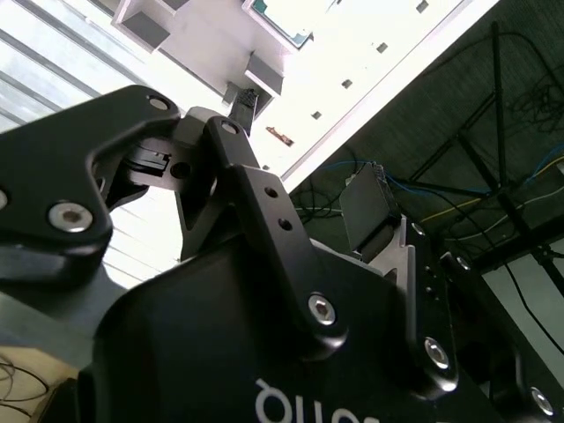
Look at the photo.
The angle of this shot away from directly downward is 41°.
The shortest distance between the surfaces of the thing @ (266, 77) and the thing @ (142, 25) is 0.067 m.
